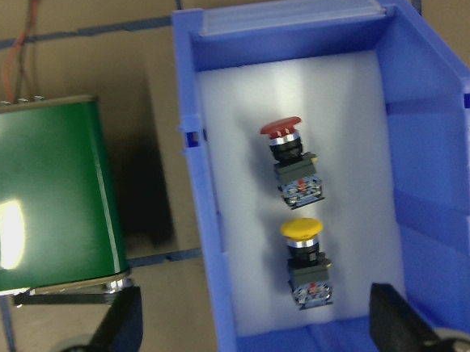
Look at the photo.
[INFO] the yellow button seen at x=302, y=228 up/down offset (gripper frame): Down by 2.2cm.
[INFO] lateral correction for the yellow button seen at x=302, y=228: Right.
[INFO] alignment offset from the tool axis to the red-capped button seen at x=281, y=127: Right by 3.5cm, then up by 6.9cm.
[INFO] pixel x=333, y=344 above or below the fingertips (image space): Below.
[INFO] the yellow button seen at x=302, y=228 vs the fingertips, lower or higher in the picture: Higher.
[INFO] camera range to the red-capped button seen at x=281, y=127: 32.4cm.
